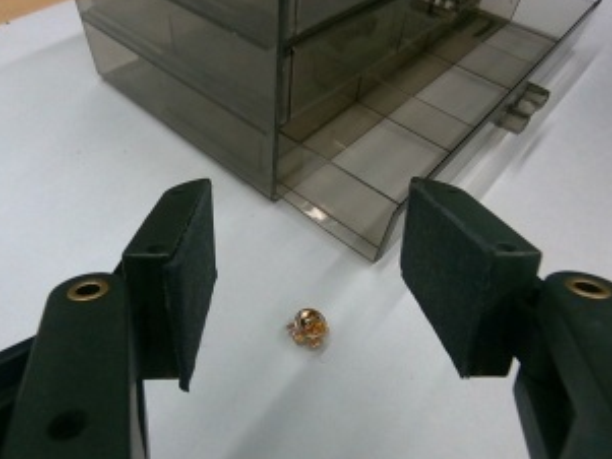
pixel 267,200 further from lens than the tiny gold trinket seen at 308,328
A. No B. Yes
B
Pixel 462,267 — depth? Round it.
3 inches.
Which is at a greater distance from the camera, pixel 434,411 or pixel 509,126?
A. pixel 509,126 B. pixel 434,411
A
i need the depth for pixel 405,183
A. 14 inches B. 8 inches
B
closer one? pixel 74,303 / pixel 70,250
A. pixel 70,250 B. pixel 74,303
B
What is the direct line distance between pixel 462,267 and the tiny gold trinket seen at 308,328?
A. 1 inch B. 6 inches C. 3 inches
C
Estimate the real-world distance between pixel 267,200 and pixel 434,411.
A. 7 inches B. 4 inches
B
